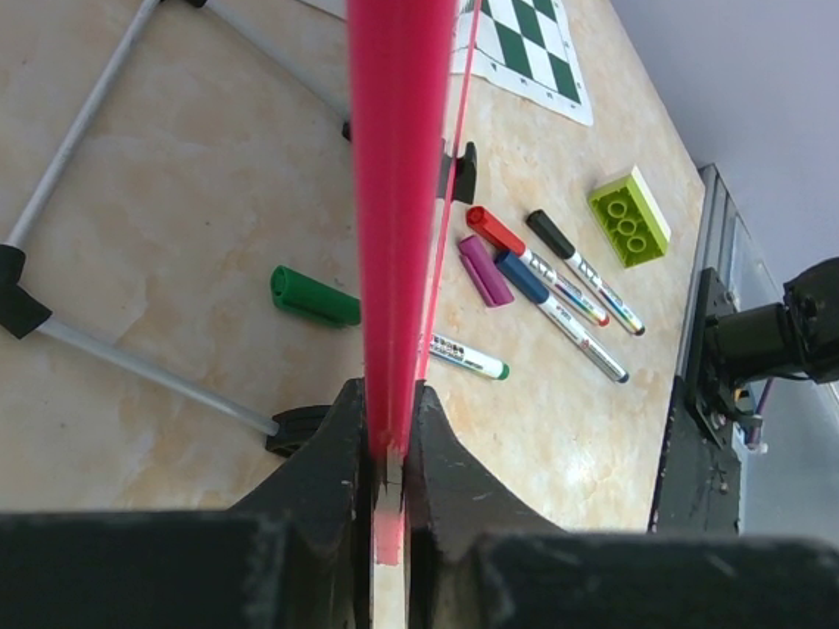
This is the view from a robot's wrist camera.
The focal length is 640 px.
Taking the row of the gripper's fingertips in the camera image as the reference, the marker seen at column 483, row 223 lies above it.
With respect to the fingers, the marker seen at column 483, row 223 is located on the right.
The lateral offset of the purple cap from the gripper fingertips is 4.8 cm right.
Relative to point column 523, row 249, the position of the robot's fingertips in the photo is lower.
